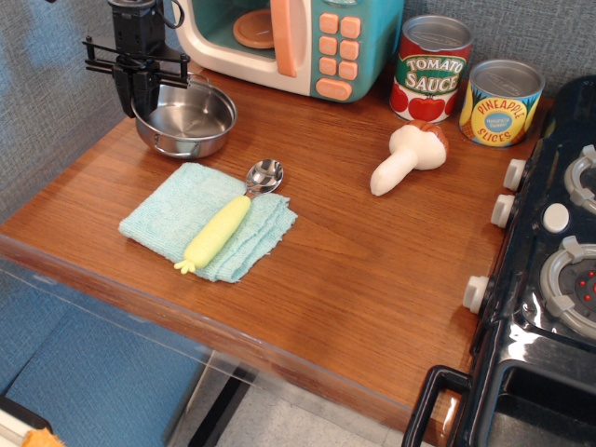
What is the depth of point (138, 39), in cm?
49.6
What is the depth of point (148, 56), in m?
0.506
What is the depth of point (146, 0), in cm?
48.3
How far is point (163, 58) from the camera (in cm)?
50.5
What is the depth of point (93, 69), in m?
0.533
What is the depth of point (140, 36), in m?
0.494
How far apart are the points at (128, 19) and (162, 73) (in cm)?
5.6
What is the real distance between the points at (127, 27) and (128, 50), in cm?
2.1
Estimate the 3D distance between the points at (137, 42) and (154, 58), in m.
0.019
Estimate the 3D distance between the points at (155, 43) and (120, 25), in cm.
3.5
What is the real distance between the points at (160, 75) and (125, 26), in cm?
5.1
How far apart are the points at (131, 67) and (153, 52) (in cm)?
2.9
